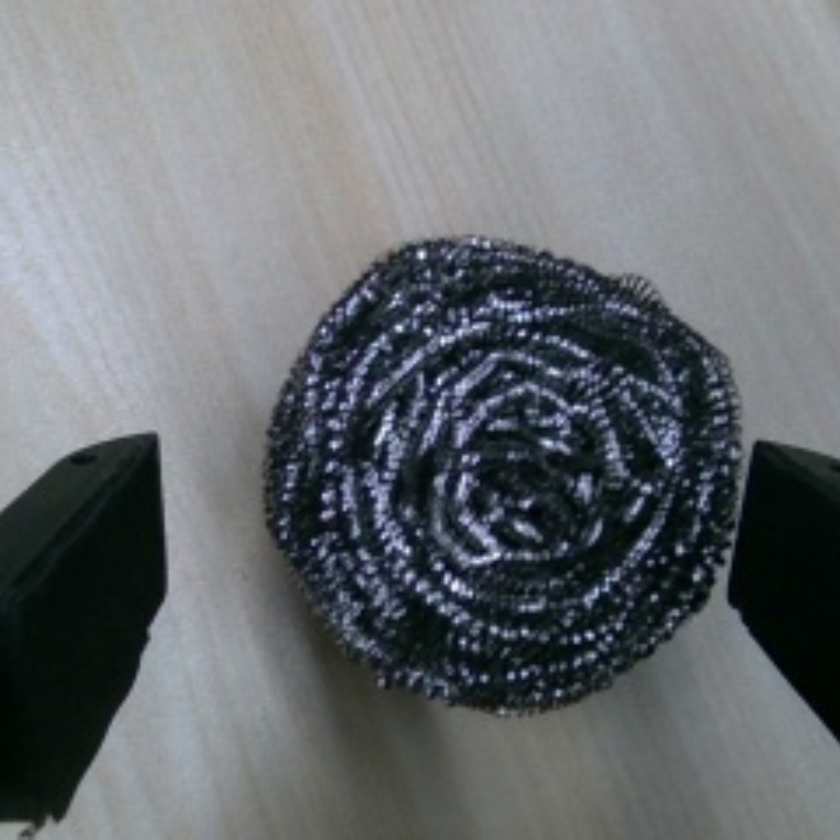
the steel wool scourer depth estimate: 8.6 cm
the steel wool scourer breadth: 5.8 cm
